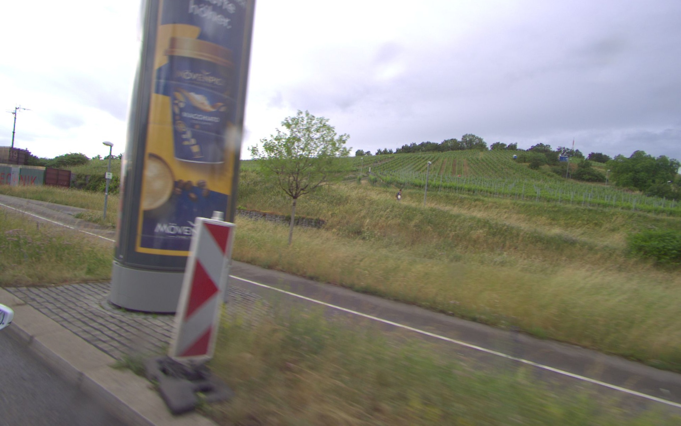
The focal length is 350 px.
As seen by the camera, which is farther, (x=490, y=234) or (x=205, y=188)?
(x=490, y=234)

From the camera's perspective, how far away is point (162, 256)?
13.4ft

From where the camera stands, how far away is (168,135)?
4.08 m

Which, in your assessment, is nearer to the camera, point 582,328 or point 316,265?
point 582,328

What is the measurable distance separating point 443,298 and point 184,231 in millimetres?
6471

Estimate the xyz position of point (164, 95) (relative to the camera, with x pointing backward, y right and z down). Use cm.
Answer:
(-407, -206, -142)

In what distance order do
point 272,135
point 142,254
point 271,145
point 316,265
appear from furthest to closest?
point 272,135 → point 271,145 → point 316,265 → point 142,254

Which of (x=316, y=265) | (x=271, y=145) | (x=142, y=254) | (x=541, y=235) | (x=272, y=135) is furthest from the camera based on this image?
(x=541, y=235)

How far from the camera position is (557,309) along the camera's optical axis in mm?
7697

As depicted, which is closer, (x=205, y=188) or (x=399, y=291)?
(x=205, y=188)

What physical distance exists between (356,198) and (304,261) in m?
17.4

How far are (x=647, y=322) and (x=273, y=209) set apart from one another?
79.0ft

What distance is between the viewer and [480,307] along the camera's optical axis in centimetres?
814

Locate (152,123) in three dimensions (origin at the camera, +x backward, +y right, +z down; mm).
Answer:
(-4068, -2199, -1114)

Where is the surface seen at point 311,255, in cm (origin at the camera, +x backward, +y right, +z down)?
(-1109, -98, 101)

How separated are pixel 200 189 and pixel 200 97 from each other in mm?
1060

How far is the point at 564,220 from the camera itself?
28773 millimetres

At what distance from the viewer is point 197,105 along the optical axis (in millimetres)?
4140

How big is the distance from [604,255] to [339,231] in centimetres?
1524

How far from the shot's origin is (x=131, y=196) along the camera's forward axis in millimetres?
4073

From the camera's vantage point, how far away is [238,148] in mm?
4723

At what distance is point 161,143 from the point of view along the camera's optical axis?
409 cm

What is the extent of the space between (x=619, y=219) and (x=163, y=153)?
34.4 metres
